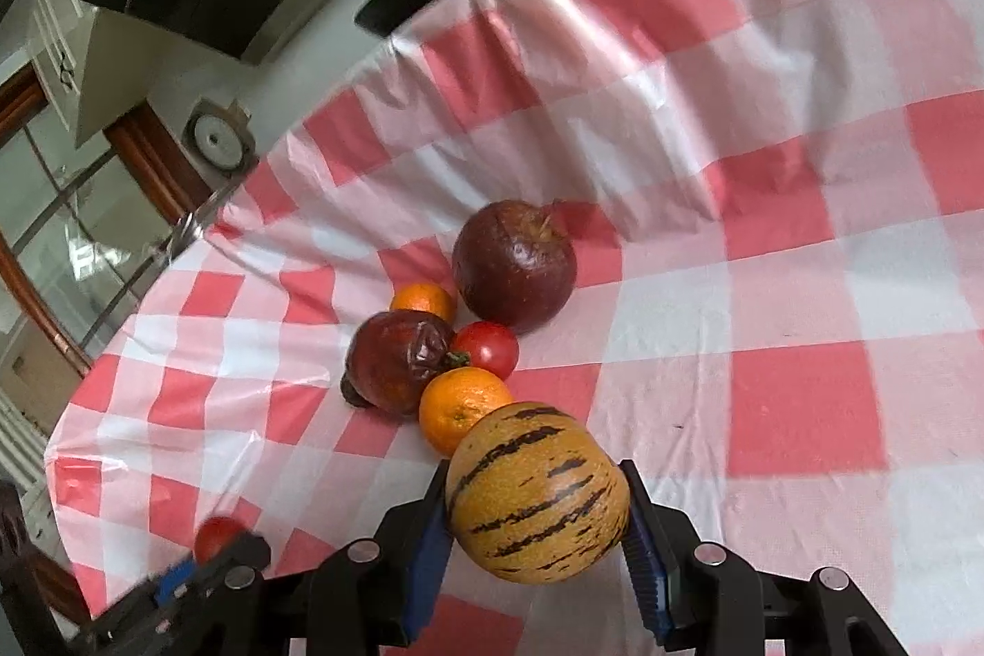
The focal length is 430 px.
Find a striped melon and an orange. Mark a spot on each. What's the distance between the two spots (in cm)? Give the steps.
Striped melon: at (537, 493), depth ≈ 8.5 cm
Orange: at (463, 406), depth ≈ 15.7 cm
Offset in the image plane ≈ 3.0 cm
Depth offset = 15.7 − 8.5 = 7.2 cm
Total distance = √(offset in the image plane² + depth offset²) = √(3.0² + 7.2²) = 7.8 cm
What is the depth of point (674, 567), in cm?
7.2
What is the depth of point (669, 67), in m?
0.14
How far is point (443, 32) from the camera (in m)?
0.15
